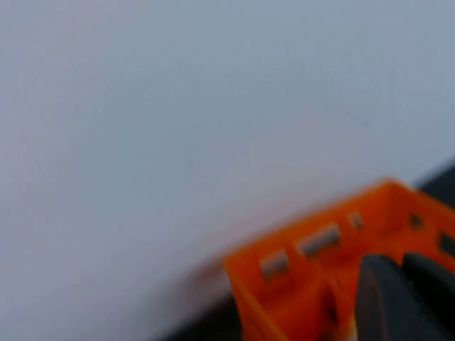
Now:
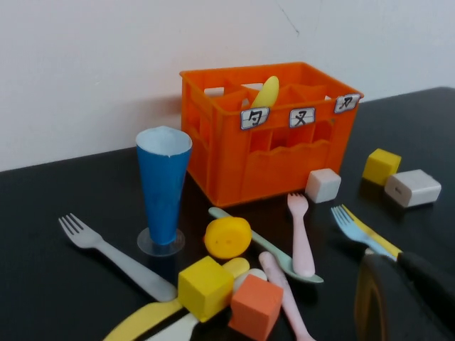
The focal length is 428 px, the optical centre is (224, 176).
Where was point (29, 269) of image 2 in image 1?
out of view
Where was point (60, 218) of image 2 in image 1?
out of view
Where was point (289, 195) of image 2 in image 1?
out of view
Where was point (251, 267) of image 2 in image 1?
out of view
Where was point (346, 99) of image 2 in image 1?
out of view
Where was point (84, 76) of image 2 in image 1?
[102, 295]
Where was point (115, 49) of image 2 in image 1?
[132, 249]
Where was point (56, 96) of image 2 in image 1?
[73, 331]
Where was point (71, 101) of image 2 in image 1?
[94, 327]
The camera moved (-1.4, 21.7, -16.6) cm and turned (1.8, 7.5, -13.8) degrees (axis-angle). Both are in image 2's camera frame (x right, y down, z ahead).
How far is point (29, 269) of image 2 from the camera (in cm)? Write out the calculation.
In image 1: out of view, so can't triangulate
Estimated depth ≈ 42.4 cm
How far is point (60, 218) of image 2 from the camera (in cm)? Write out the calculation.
In image 1: out of view, so can't triangulate
Estimated depth ≈ 49.4 cm
